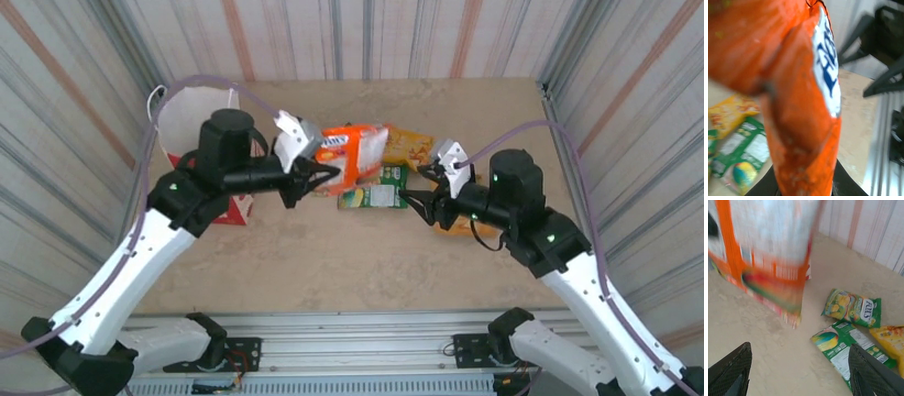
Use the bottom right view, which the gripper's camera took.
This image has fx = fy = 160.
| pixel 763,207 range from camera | 3.8 inches |
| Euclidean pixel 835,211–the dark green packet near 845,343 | 24.1 inches |
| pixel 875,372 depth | 2.6 inches |
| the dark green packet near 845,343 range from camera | 15.9 inches |
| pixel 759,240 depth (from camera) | 4.4 inches |
